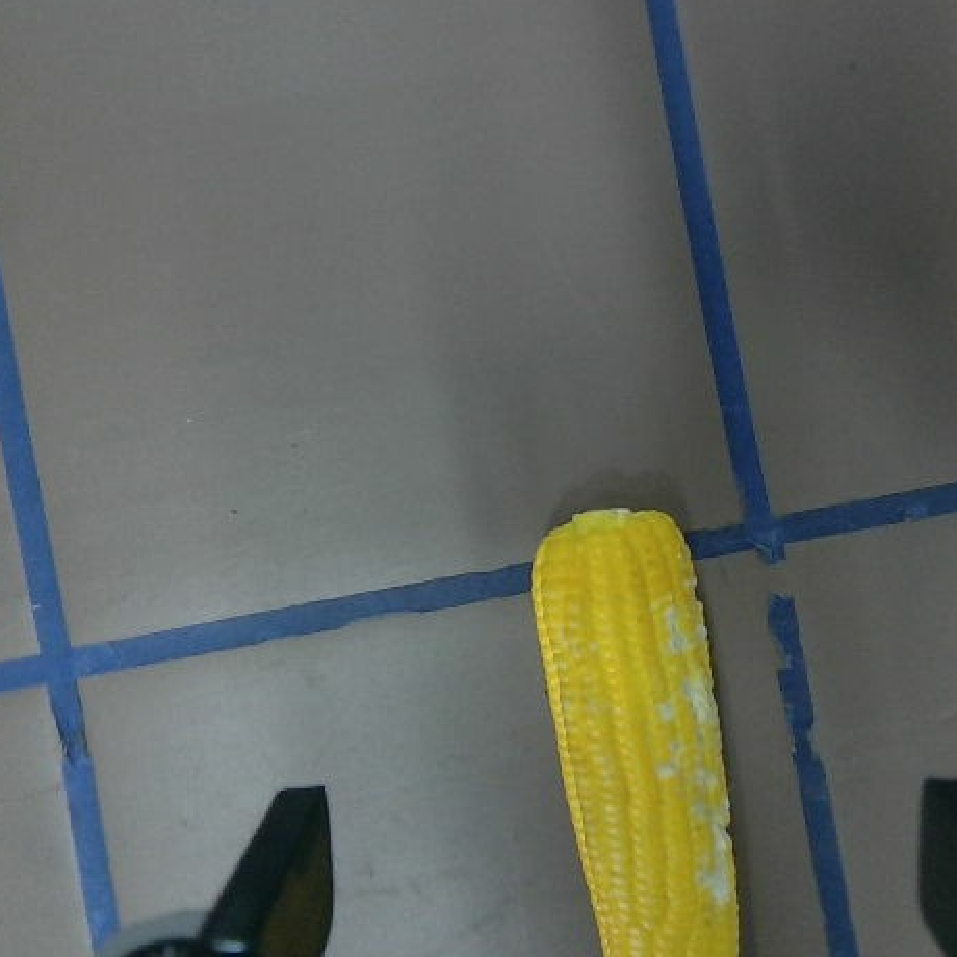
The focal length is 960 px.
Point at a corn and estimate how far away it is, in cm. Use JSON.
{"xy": [623, 633], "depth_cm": 28.4}
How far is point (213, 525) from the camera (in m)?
0.323
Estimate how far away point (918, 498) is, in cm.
33.1
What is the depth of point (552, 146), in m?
0.329
